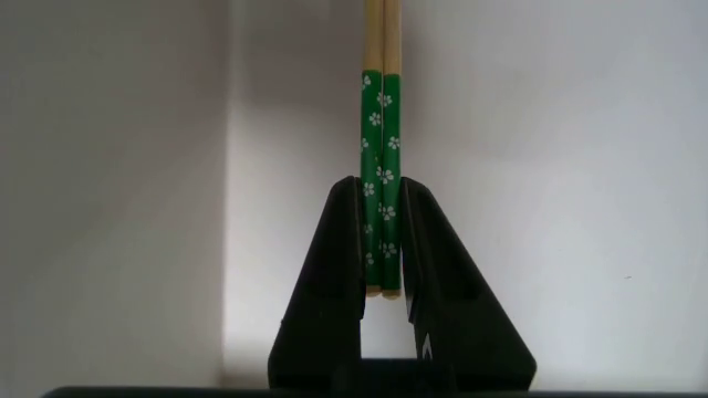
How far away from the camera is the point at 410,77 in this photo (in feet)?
0.594
